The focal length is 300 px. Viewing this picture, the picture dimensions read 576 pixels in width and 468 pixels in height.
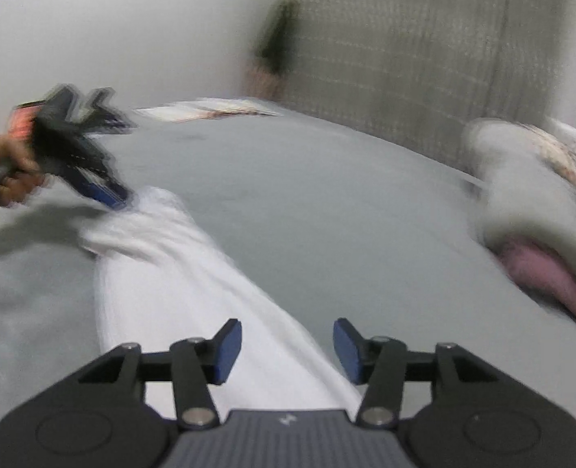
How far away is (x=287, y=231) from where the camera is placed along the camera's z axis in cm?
43.5

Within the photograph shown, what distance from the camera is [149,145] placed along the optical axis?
69.6 centimetres

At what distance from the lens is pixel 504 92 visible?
5.551 ft

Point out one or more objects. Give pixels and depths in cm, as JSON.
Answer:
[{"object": "patterned curtain", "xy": [402, 55], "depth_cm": 200.7}]

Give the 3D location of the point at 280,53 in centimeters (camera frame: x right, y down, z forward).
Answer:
(-6.3, -156.3, 228.0)

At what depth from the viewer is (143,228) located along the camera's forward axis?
13.76 inches

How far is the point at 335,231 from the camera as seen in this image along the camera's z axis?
46.4 centimetres

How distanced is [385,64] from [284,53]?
91.1 cm

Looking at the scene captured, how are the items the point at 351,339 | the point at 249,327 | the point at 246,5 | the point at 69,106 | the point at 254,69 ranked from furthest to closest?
the point at 254,69 → the point at 246,5 → the point at 69,106 → the point at 249,327 → the point at 351,339

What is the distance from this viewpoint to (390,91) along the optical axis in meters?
2.173

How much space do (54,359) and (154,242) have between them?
17.8cm

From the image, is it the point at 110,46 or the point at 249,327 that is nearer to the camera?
the point at 249,327

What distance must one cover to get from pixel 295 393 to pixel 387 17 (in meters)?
2.718

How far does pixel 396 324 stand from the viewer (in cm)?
30.3

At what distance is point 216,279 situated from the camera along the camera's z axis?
0.294 meters

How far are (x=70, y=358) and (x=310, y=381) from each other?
0.665 ft

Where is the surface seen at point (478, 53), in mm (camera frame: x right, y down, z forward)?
(1456, -1422, 1681)
